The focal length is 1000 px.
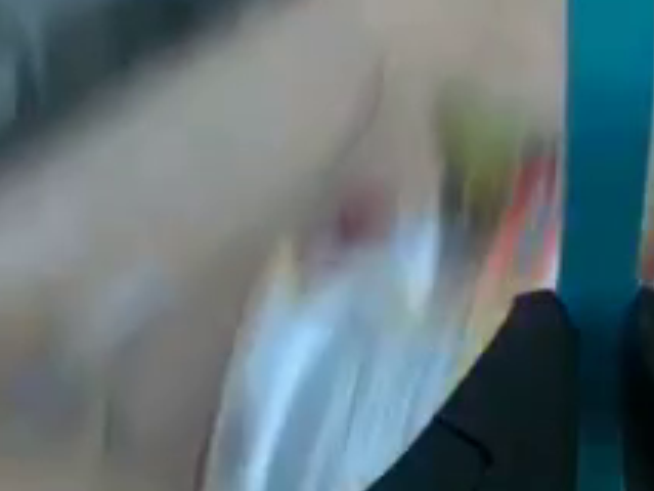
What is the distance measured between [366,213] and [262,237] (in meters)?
0.056

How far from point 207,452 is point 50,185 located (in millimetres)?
172

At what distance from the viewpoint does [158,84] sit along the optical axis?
0.579 metres

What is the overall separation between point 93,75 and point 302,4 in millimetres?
145

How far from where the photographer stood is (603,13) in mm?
88

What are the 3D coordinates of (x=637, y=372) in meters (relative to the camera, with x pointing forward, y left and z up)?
(0.084, -0.027, -0.011)

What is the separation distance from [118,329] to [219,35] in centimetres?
21.8

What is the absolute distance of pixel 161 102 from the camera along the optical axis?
57.1 cm

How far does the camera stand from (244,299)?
1.600ft

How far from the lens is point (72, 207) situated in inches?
20.39

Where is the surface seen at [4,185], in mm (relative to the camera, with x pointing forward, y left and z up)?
(524, 157, 31)

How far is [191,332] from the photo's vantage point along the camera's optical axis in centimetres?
47.3

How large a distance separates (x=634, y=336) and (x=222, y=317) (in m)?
0.398

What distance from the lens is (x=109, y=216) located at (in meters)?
0.515

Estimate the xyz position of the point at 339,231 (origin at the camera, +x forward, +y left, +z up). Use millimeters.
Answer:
(518, -8, 8)

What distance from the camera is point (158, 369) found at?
1.508 feet

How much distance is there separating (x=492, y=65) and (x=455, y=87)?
0.035m

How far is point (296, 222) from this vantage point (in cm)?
52.0
